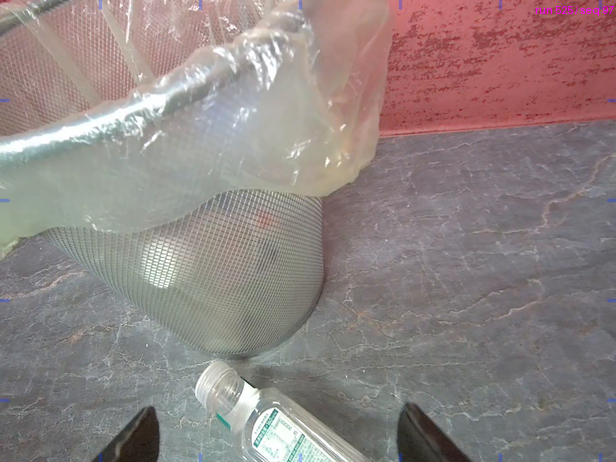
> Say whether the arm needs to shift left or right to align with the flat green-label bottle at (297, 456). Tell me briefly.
It's right for the flat green-label bottle at (297, 456).
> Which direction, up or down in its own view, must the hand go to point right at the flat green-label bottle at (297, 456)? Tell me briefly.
Needs to go down.
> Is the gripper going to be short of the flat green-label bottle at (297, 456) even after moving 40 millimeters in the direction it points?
yes
